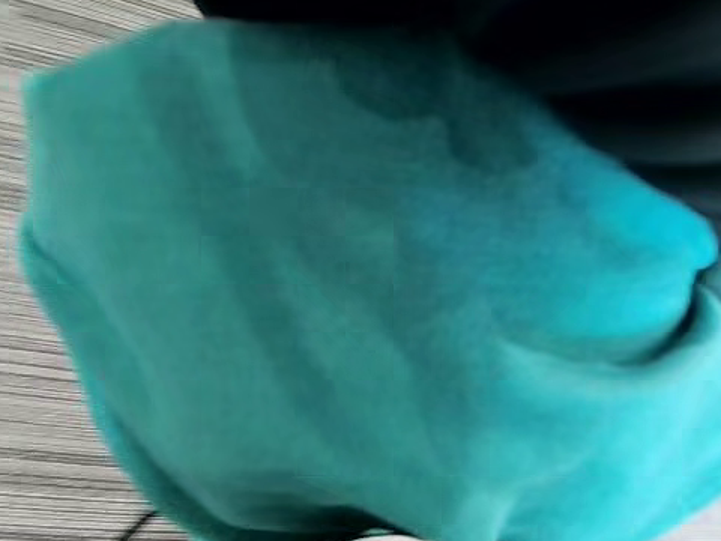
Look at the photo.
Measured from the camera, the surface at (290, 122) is 0.07 m away.
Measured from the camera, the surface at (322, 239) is 0.07 m away.
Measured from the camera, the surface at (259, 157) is 0.07 m away.
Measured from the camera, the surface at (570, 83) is 0.07 m away.
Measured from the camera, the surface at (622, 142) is 0.07 m away.
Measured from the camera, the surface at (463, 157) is 0.07 m away.
